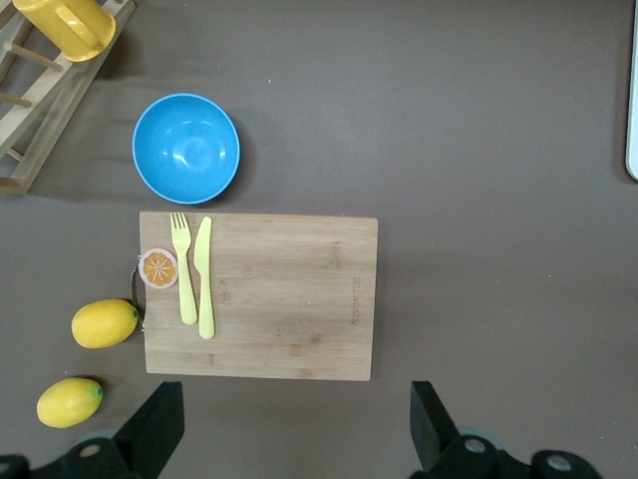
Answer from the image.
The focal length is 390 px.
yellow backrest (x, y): No yellow backrest in this image.
pixel of the yellow fork: <184, 269>
blue bowl pixel: <186, 148>
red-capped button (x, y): Not in the image.
orange slice in frame: Yes.
